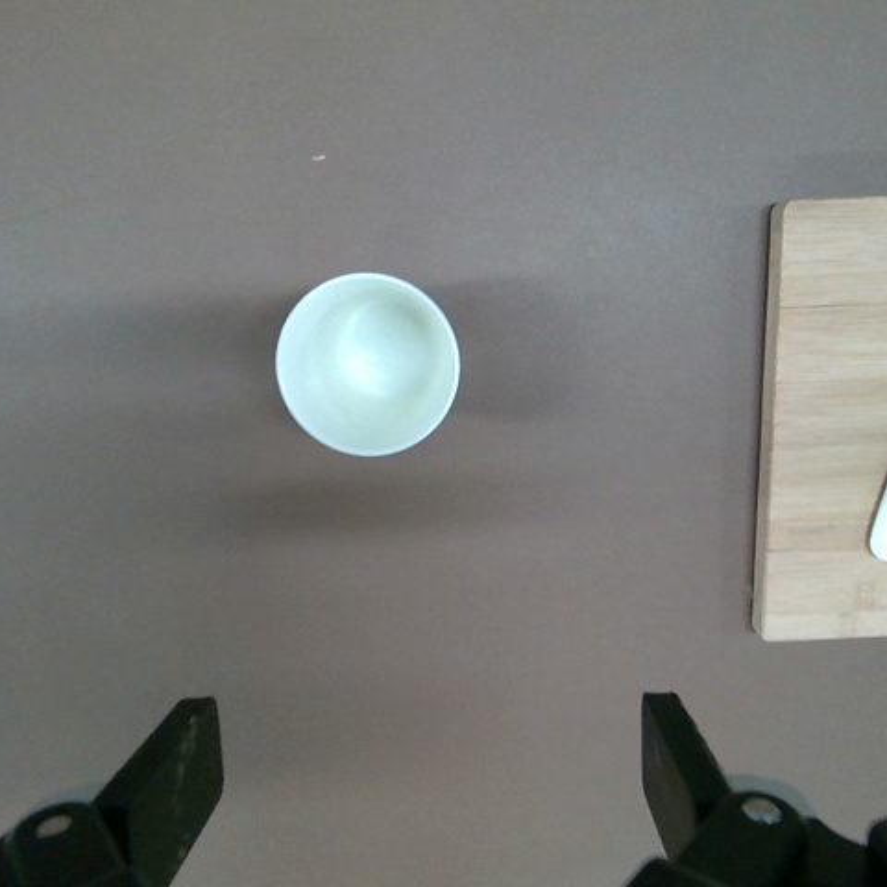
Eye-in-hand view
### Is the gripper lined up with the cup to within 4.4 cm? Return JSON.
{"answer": false}

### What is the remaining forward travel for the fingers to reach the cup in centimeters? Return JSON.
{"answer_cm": 22.1}

